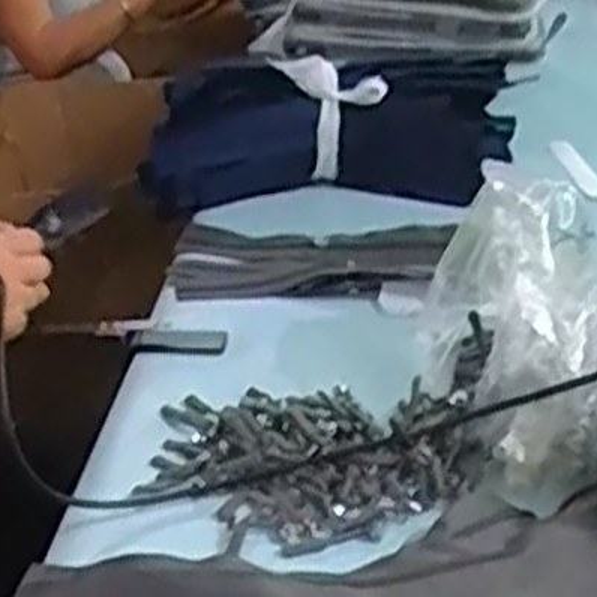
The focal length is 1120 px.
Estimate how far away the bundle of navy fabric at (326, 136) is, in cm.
112.6
